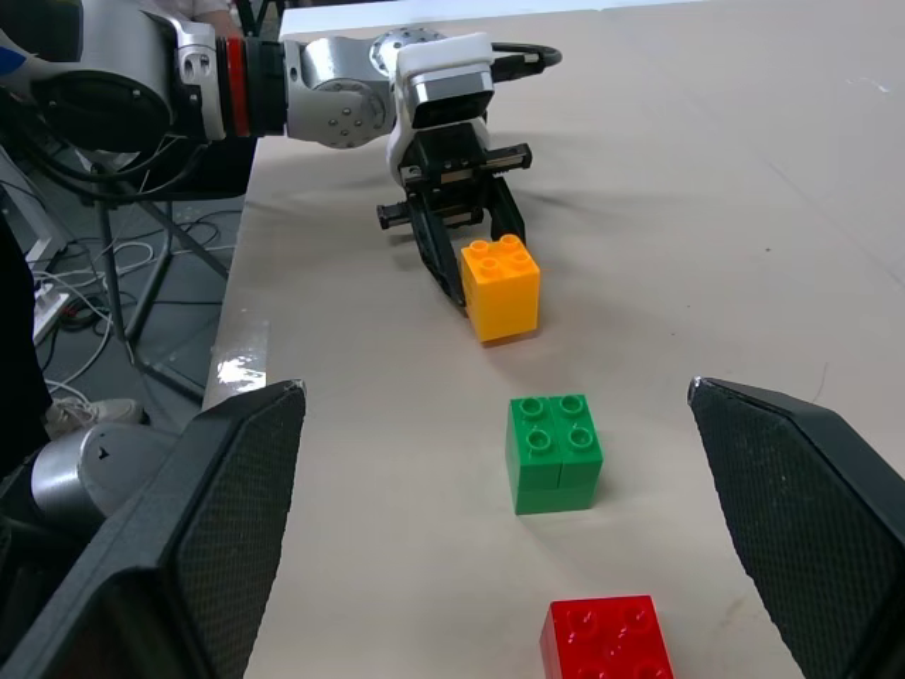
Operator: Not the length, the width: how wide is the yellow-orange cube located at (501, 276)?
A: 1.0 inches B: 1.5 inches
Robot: B
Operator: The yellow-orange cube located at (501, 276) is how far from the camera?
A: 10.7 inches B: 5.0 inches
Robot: A
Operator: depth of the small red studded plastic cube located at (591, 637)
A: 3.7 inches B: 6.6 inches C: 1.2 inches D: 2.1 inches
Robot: B
